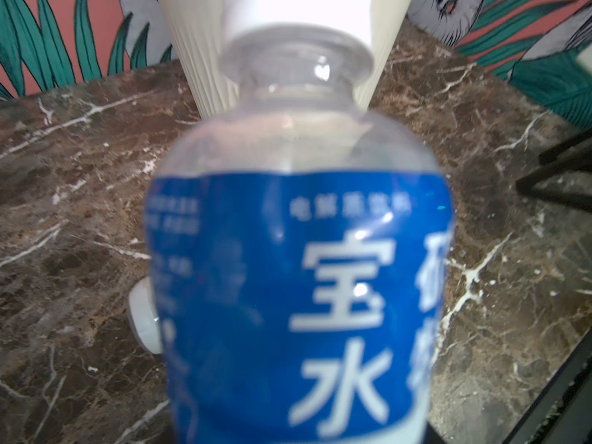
If I'm looking through this camera, how far away is the spot at pixel (184,54), in mm? A rough figure will do. Just the number.
=> 223
Report the depth value at the spot at pixel (137,249). Give it in mm. A rough figure will do. Just the number.
=> 301
what depth is the spot at pixel (48,313) at
Give it in mm. A rough figure will do. Just the number.
=> 262
From the camera, how far is the spot at pixel (516,202), in mm? A rough figure will do. Just the number.
=> 373
Tell me how far it is between the spot at pixel (48,313) and the spot at pixel (184,54). Give it in mm. A rough figure will do. Just the number.
=> 282
